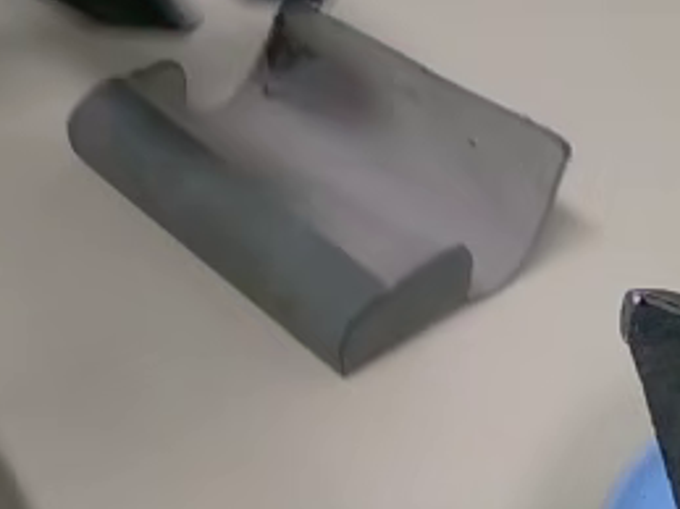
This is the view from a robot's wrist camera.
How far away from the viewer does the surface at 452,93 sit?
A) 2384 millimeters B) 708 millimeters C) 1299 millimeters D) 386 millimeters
D
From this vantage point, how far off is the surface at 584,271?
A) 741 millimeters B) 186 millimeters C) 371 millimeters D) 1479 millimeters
C
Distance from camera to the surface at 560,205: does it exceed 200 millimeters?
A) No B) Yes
B
